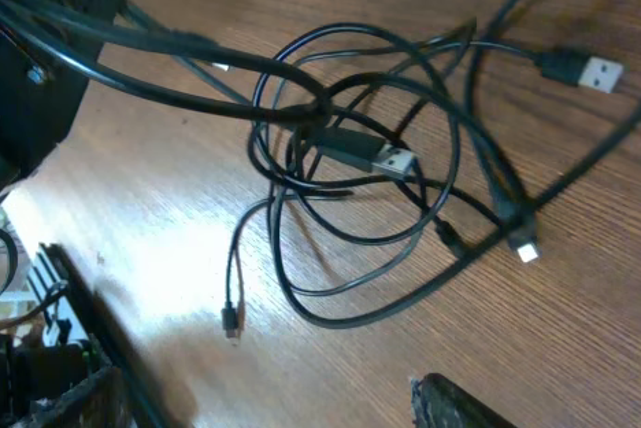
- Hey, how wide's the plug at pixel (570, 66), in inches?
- The span of the plug at pixel (570, 66) from edge to edge is 0.6 inches.
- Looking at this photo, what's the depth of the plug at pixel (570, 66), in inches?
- The plug at pixel (570, 66) sits 8.0 inches from the camera.
